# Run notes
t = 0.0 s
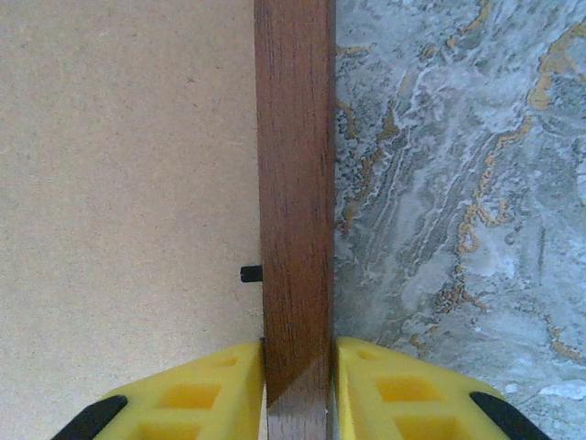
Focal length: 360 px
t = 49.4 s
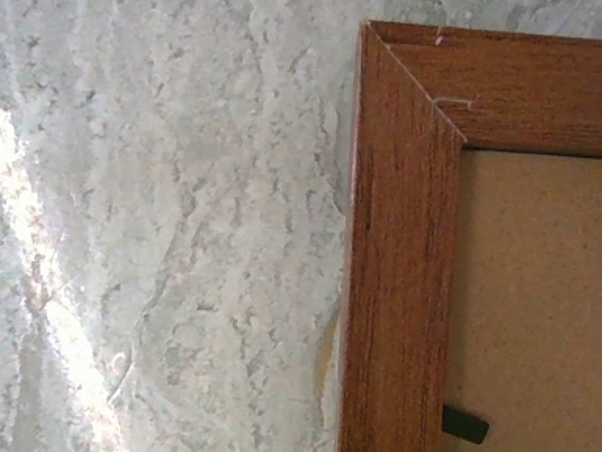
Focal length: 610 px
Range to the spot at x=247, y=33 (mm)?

119

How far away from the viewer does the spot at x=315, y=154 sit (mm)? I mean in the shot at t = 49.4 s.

118

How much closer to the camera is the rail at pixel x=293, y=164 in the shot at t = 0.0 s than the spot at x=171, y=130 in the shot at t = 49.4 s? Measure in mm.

41

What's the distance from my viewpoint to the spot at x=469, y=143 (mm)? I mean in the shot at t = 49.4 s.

102

